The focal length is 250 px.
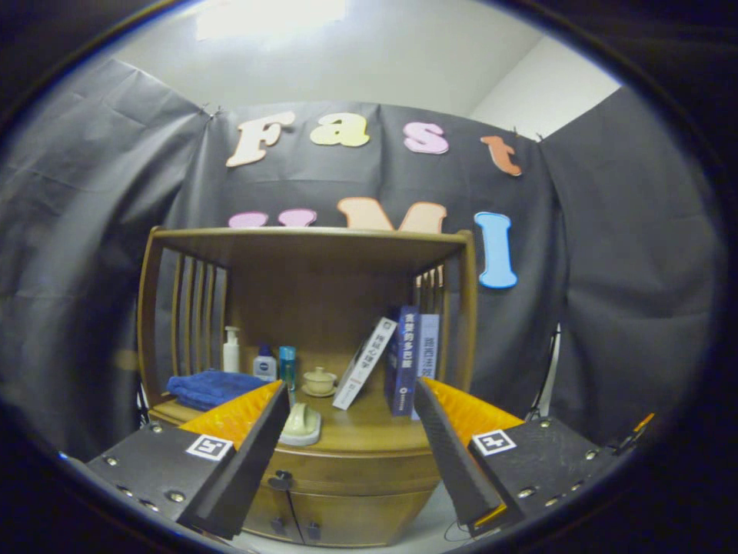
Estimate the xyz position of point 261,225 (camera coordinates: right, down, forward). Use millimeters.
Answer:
(-354, -202, 769)

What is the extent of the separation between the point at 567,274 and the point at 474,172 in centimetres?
60.9

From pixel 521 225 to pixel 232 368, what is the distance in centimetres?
109.7

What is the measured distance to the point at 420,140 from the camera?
89.8cm

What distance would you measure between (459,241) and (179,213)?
940mm

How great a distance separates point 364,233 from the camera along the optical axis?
1.196 feet

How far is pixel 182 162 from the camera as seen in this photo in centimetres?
72.8

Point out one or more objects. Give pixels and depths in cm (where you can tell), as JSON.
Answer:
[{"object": "white pump bottle", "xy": [231, 349], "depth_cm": 53.8}, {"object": "countertop", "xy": [361, 432], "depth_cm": 36.4}, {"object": "small lidded cup", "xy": [320, 382], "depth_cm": 51.5}, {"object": "wooden cabinet", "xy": [347, 470]}, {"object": "dark handle", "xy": [279, 482]}, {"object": "folded blue towel", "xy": [211, 388], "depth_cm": 35.8}]

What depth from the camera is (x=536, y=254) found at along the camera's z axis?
793mm

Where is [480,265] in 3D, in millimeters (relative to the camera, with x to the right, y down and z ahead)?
(371, -45, 782)

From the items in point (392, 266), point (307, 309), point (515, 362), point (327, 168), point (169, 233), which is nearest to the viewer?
point (169, 233)

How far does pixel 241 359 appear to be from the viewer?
23.92 inches

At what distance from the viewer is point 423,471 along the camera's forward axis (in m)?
0.304

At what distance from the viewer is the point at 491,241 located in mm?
794

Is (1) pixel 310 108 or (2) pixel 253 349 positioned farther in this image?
(1) pixel 310 108

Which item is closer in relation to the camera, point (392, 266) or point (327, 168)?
point (392, 266)

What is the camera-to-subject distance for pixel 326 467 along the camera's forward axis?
0.295m

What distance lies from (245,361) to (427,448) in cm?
54.2
